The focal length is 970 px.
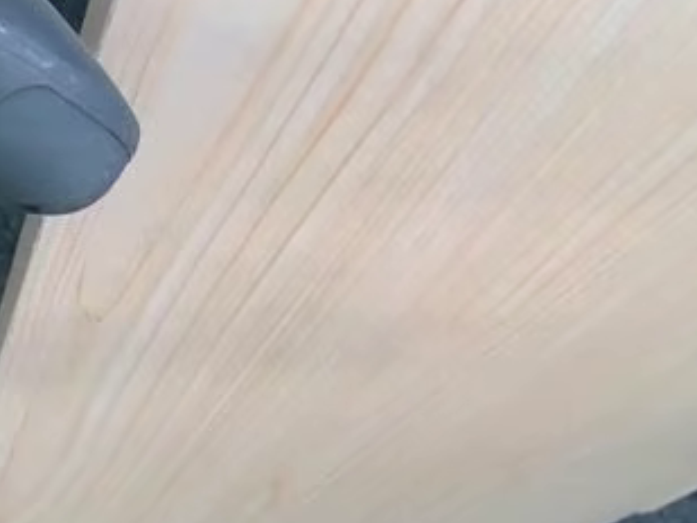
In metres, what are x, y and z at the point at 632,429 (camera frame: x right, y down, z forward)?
(0.167, 0.103, 0.625)

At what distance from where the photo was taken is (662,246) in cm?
41.9

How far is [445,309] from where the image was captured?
0.421 m

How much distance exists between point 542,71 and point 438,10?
4.8cm

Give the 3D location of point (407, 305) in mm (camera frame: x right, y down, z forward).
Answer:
(22, 18, 407)

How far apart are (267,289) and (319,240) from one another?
3.3 centimetres

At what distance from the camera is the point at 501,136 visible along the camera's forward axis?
0.323m

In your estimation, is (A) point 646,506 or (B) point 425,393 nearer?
(B) point 425,393

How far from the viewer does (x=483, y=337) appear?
45.6 cm

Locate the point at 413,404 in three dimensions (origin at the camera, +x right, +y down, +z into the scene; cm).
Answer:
(3.2, 7.3, 50.7)

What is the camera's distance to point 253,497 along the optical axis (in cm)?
58.1

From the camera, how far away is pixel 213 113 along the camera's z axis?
275 millimetres

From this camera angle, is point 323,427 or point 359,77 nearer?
point 359,77

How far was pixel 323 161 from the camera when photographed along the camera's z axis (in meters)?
0.309

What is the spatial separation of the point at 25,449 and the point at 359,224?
0.207m

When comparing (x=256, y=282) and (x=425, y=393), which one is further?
(x=425, y=393)

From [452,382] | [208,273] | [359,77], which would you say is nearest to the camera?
[359,77]

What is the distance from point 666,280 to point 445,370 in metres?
0.100

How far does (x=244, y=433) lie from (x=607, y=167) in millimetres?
224

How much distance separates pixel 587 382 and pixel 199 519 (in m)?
0.240

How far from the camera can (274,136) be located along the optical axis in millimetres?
290

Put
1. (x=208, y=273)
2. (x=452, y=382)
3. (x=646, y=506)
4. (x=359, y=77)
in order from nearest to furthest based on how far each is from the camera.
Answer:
(x=359, y=77) < (x=208, y=273) < (x=452, y=382) < (x=646, y=506)

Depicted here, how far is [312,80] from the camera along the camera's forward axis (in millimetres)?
275
